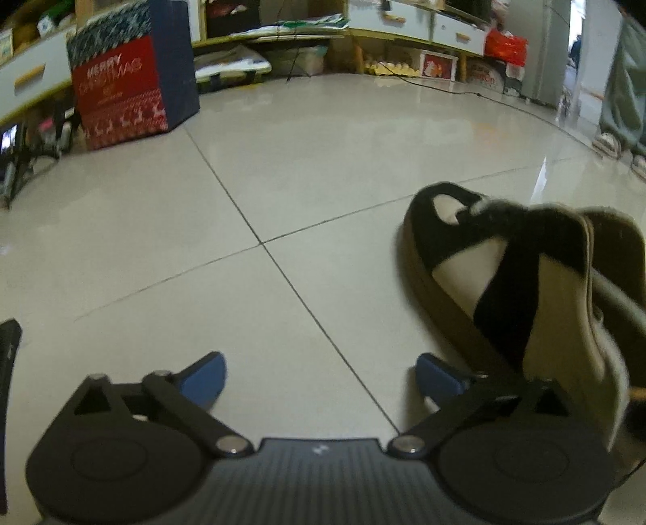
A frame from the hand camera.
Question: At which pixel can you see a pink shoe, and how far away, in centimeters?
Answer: I can't spot any pink shoe.

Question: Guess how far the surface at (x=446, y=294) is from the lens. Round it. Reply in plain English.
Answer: I'd estimate 16 centimeters.

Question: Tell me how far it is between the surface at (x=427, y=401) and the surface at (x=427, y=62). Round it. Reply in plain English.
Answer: Roughly 164 centimeters in a straight line.

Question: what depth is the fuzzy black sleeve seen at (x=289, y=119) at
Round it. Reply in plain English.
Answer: I can't find the fuzzy black sleeve in this picture.

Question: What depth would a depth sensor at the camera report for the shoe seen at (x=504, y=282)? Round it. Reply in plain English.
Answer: 12 centimeters, roughly.

